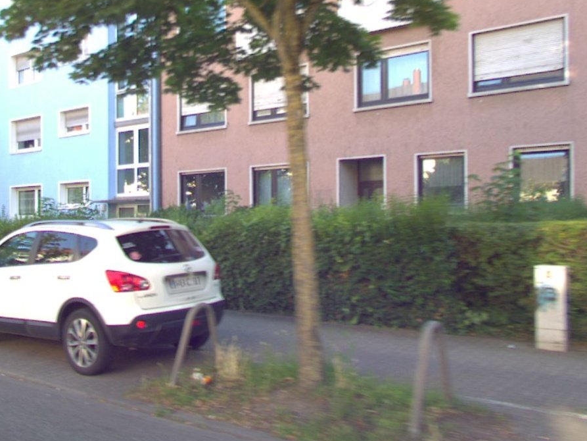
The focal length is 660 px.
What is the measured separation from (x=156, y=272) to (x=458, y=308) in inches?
173

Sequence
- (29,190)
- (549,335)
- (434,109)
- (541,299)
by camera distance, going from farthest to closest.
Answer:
(29,190) > (434,109) > (541,299) > (549,335)

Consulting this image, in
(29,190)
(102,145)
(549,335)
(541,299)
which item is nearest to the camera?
(549,335)

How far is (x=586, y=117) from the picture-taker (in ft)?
49.7

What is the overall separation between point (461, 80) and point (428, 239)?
8.61m

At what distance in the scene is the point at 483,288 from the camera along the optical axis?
9.57 metres

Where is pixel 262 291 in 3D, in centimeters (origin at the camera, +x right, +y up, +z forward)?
(-52, -112, 1070)

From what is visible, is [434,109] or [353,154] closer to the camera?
[434,109]

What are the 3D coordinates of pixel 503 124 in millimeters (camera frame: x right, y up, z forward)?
(4748, 2163, 16062)

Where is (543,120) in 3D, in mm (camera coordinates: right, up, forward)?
(5444, 2147, 15599)

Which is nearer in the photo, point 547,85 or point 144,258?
point 144,258

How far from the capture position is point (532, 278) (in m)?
8.80

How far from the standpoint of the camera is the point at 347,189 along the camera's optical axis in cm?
1865

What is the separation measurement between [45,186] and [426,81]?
1544 centimetres

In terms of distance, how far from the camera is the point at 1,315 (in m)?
7.34

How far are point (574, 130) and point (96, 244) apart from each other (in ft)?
39.0

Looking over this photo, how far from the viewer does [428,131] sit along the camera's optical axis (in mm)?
16924

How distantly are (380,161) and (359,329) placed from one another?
9.78 meters

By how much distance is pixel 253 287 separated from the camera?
10.4m

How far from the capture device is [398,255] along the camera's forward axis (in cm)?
918

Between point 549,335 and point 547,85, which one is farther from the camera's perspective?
point 547,85

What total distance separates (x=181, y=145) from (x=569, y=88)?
11.4 meters

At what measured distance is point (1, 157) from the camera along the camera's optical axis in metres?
26.9
